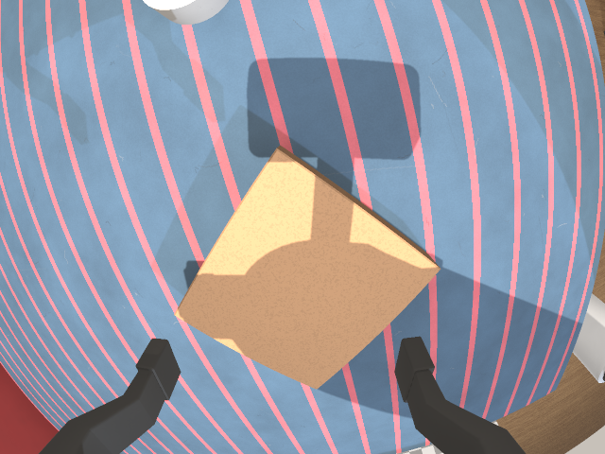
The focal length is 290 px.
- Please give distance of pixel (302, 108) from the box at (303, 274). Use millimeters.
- Somewhere around 83 millimeters.
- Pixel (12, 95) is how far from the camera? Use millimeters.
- That's 127 millimeters.
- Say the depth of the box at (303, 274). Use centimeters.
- The depth is 14.6 centimeters.
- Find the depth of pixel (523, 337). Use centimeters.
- Roughly 19.1 centimeters from the viewpoint.
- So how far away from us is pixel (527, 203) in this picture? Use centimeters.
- 15.2 centimeters, roughly.
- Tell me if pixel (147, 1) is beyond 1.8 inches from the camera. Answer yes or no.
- Yes
